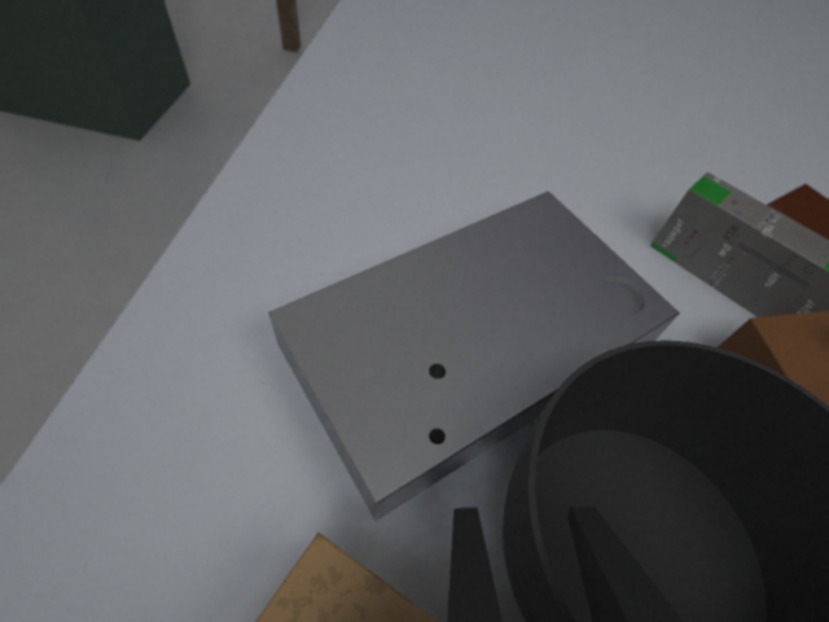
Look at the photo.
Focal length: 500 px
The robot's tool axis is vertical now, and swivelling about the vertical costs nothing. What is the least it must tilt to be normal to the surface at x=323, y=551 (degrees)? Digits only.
0
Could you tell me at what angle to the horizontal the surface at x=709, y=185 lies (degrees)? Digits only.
0
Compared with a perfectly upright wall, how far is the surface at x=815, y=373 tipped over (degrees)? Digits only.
90
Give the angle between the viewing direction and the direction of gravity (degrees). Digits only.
35
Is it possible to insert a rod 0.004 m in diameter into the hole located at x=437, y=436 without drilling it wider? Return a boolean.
True
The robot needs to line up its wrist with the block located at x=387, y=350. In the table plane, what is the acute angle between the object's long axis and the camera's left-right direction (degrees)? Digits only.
32
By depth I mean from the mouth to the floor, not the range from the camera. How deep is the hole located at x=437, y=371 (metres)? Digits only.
0.010
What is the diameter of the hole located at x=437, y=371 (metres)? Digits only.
0.007
